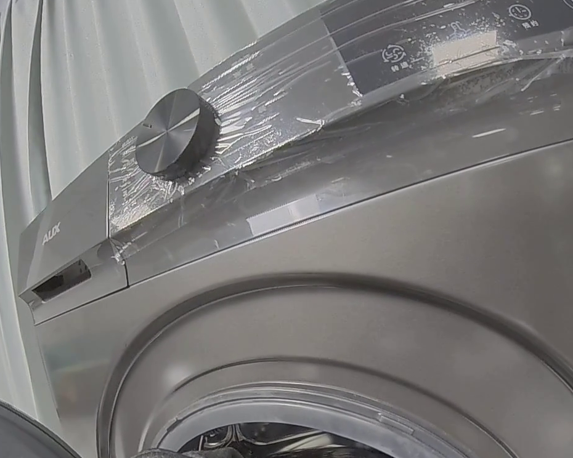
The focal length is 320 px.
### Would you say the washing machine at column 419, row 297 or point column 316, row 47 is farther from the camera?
Point column 316, row 47.

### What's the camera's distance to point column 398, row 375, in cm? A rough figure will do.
16 cm.

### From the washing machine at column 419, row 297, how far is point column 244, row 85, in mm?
157 mm.

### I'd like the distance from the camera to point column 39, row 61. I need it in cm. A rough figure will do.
122 cm.

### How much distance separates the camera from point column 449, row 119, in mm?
149 mm.

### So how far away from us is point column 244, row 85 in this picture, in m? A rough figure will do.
0.20 m.

